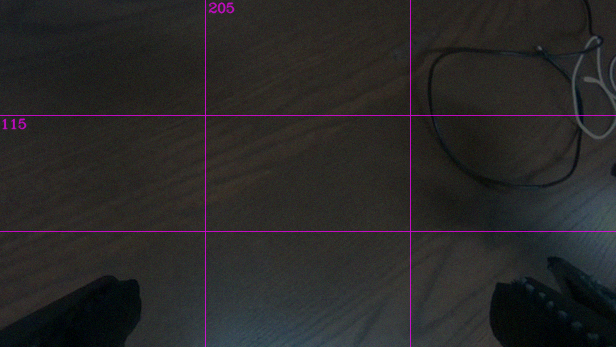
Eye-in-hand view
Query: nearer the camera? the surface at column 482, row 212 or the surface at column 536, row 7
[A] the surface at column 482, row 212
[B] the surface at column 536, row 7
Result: A
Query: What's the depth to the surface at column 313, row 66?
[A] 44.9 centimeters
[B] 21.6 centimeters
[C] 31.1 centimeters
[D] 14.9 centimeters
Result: A
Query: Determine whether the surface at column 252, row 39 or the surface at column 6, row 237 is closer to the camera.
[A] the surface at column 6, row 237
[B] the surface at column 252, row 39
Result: A
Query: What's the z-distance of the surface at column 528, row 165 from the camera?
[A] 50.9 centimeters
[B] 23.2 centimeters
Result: A
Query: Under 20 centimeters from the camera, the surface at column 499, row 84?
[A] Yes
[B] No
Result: B
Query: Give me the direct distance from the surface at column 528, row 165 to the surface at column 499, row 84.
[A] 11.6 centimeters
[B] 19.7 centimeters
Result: A
